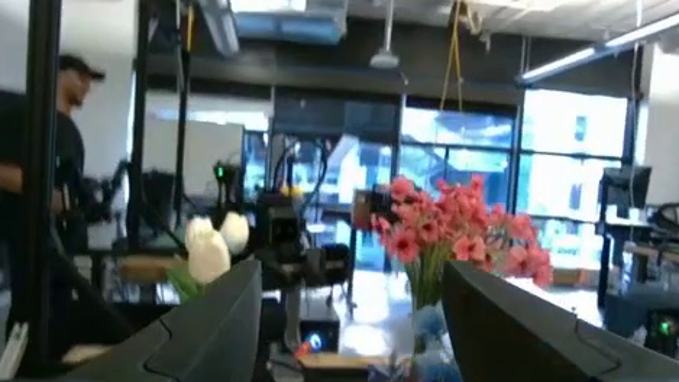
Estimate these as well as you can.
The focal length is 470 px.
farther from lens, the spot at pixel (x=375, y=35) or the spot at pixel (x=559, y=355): The spot at pixel (x=375, y=35)
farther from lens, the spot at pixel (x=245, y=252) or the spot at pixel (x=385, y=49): The spot at pixel (x=385, y=49)
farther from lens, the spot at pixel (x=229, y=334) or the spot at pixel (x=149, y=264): The spot at pixel (x=149, y=264)
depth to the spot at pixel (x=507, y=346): 0.079 metres
